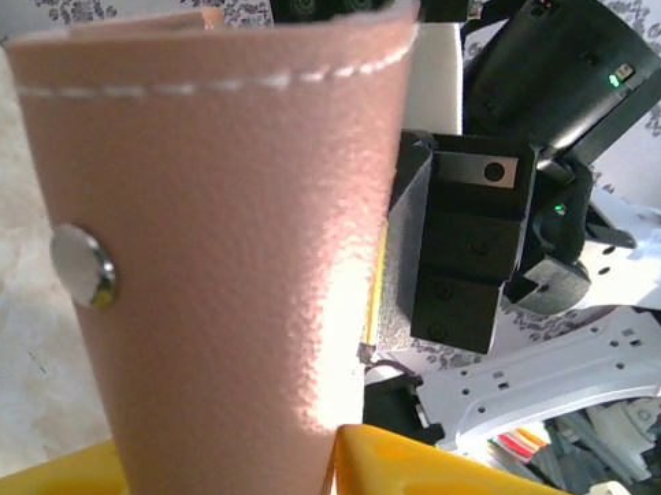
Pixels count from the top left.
how far left-right is the brown cover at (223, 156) relative to the hand
Use a full sentence.
=> Measured left/right from the fingertips, the brown cover sits 0.003 metres to the left.
In the wrist image, what vertical offset does the brown cover have from the end effector's pointing axis? Use a full sentence.
=> The gripper-frame vertical offset from the gripper line to the brown cover comes out to 0.060 metres up.
